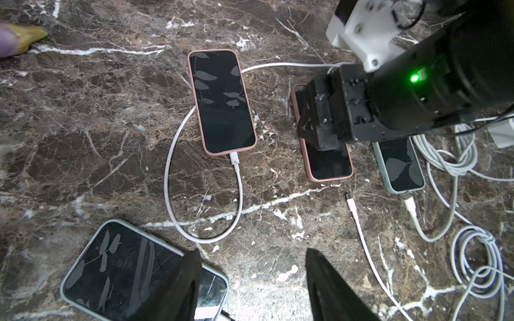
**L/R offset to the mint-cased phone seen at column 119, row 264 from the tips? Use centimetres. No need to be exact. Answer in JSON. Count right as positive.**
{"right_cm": -14}

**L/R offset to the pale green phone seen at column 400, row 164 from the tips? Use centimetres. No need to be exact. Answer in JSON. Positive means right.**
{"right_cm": 24}

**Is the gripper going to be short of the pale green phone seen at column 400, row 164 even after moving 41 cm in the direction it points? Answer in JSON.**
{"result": false}

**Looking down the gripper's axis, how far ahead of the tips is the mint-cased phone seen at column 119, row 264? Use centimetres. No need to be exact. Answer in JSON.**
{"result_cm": 5}

